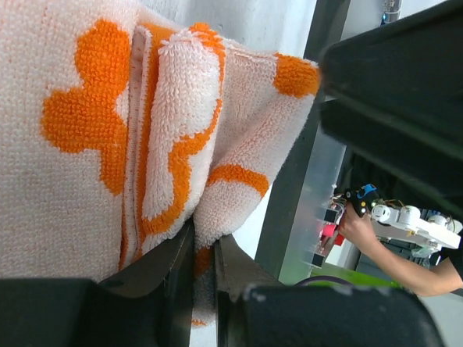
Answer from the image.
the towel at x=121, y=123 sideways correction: 24mm left
